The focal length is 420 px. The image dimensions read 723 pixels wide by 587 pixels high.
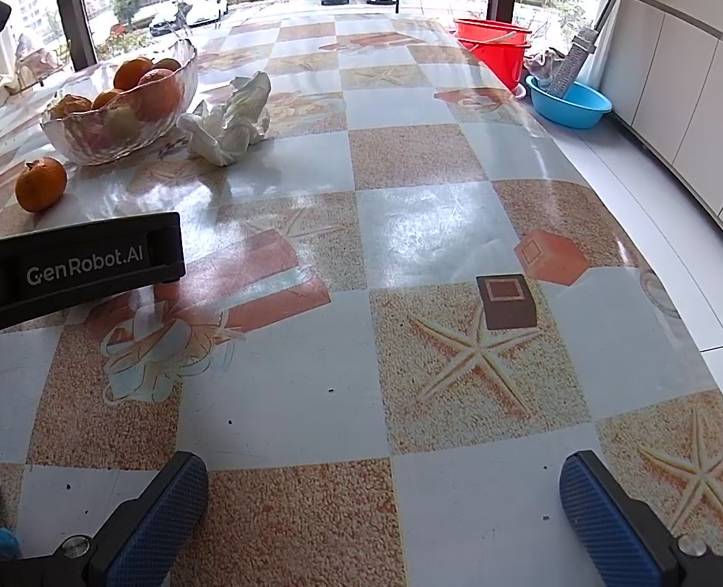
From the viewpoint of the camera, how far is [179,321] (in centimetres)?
14.7

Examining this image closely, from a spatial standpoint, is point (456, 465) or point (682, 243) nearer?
point (456, 465)

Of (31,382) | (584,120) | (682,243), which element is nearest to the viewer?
(31,382)

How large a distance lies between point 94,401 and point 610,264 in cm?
21.0

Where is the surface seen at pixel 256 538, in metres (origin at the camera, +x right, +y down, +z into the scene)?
(-0.029, 0.065, 0.096)

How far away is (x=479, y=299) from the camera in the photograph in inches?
5.80

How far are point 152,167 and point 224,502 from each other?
205mm

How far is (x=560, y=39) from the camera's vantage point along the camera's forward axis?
1.536 m

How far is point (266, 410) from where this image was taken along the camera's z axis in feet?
0.402

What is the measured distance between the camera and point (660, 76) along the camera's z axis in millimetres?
1085

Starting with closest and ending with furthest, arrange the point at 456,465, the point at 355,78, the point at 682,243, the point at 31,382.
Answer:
the point at 456,465 → the point at 31,382 → the point at 355,78 → the point at 682,243

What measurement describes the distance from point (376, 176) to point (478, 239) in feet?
0.207

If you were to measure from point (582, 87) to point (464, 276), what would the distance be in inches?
71.86

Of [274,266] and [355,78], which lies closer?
[274,266]

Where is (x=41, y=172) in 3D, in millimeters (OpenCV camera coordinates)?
(-198, -81, 197)

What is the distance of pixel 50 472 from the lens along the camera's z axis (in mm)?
106

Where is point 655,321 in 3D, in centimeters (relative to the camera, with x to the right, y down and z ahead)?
(11.5, 0.8, 13.5)

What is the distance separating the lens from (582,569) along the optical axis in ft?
0.269

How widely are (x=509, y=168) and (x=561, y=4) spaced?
2.093 metres

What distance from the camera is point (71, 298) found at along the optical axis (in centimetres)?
10.9

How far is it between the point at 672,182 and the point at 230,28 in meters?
1.500

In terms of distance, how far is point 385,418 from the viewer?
12.0 cm

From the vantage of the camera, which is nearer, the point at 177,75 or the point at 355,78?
the point at 177,75
